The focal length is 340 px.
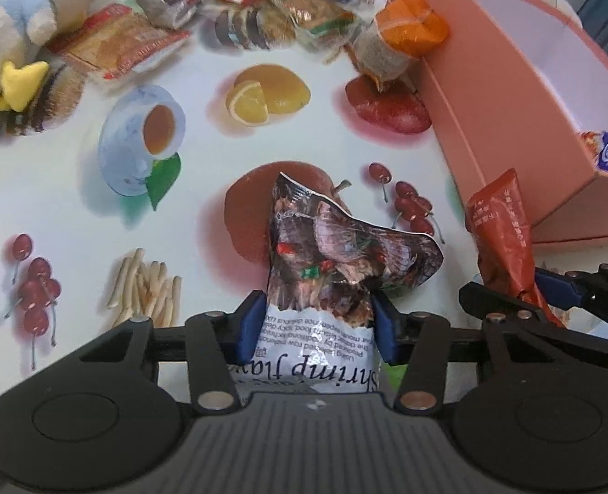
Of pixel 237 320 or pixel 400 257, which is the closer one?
pixel 237 320

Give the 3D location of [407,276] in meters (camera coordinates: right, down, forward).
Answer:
(0.050, 0.015, 0.161)

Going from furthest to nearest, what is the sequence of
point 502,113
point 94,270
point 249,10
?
point 249,10, point 502,113, point 94,270

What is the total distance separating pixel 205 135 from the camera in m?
0.239

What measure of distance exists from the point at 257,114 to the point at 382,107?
0.381ft

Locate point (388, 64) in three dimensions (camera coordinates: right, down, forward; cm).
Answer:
(7.8, -16.9, 28.2)

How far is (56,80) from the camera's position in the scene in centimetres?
23.4

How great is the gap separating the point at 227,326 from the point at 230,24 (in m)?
0.326

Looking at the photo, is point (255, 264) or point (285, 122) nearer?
point (255, 264)

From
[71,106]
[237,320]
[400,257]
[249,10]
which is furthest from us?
[249,10]

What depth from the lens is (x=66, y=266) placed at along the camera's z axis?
17.6 cm

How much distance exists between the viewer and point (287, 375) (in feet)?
0.377

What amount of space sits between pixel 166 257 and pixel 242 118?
4.95 inches

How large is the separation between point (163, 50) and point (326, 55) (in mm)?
161

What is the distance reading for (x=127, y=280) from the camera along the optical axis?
0.182 meters

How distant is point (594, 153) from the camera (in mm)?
248

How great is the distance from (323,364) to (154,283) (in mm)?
117

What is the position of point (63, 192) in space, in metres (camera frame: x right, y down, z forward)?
(-0.170, -0.034, 0.196)

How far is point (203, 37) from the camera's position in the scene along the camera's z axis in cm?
28.4

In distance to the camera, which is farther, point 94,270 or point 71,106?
point 71,106

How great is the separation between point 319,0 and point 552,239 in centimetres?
34.5

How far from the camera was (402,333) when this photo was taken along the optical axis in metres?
0.108

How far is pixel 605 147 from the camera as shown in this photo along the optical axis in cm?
23.7
